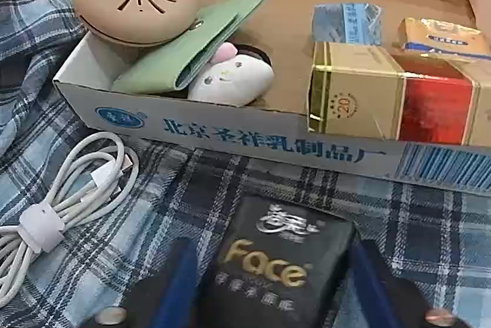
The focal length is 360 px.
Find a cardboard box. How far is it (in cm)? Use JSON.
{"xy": [303, 146], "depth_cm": 15.2}
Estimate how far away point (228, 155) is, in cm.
17.5
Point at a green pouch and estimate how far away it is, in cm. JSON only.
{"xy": [193, 48], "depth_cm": 17.3}
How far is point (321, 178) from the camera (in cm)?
16.6
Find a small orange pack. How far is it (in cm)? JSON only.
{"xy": [447, 39], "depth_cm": 18.9}
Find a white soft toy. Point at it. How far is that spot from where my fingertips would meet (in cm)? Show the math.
Where the fingertips would meet: pixel (274, 253), depth ≈ 12.9 cm
White soft toy: pixel (232, 78), depth ≈ 17.3 cm
Ahead = object depth - fingertip depth = 17.3 - 12.9 = 4.4 cm
Right of the fingertips ≈ -2.0 cm
Down from the fingertips ≈ -7.3 cm
Straight-line distance = √(ahead² + right² + down²) = √(4.4² + (-2.0)² + (-7.3)²) = 8.8 cm
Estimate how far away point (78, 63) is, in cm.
17.6
